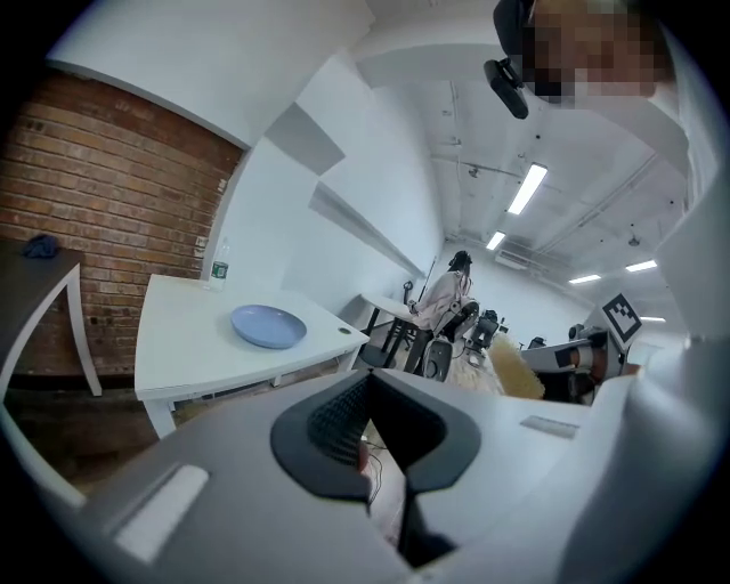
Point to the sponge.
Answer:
(516, 368)

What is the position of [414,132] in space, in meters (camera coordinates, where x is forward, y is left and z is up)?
(1.546, -0.548, 1.790)

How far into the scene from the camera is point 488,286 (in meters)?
4.314

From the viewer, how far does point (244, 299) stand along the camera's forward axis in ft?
2.098

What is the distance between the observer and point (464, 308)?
4.067 ft

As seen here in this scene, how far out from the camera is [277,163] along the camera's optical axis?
675mm

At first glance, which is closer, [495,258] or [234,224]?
[234,224]

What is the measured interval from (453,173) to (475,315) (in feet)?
8.054

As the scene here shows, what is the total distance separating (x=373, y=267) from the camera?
2280 mm

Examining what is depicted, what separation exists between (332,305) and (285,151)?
1.456 metres

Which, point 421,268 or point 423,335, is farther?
point 421,268

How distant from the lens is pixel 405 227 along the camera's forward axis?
227.8 centimetres

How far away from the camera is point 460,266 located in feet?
4.633

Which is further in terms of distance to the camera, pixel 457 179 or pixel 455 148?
pixel 457 179

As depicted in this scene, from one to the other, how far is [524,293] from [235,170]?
6125mm

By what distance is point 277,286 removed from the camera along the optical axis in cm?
96.8

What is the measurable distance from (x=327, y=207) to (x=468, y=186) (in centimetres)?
292.4

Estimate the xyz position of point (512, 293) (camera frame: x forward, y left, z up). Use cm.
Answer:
(403.5, -412.6, -15.5)
